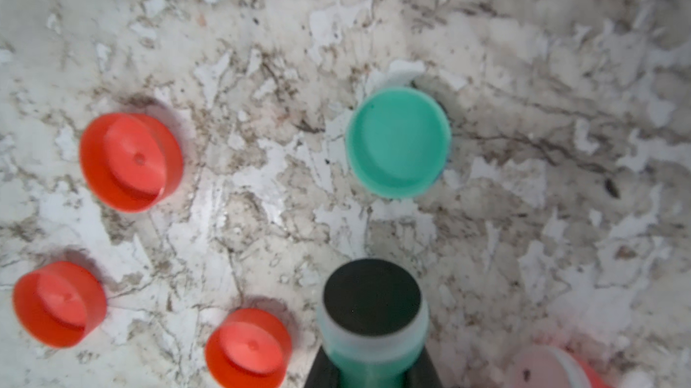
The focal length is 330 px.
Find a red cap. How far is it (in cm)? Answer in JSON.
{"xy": [130, 152], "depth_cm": 9.8}
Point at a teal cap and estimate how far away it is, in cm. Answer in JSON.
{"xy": [397, 139], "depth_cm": 8.8}
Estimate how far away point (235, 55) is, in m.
0.090
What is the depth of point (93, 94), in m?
0.097
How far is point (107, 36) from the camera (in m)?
0.092
